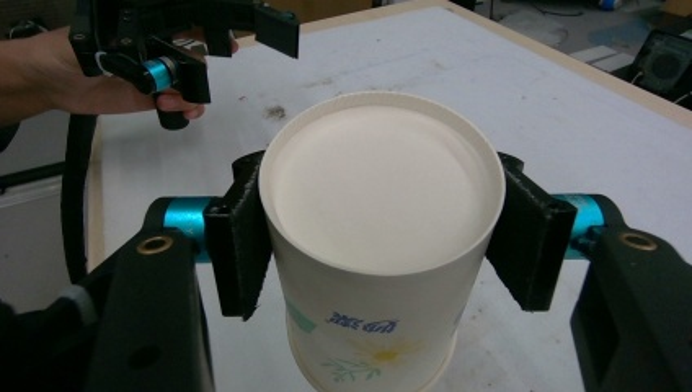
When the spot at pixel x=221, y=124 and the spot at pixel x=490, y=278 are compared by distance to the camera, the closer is the spot at pixel x=490, y=278.
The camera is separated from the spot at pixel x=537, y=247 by 3.0 inches.
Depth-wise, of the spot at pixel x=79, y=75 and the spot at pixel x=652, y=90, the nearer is the spot at pixel x=79, y=75.
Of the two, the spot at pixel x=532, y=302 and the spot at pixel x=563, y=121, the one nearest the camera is the spot at pixel x=532, y=302.
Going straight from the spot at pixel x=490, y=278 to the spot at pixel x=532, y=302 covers 6.2 inches.
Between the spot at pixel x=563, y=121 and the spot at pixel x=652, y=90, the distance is 52.1 inches.
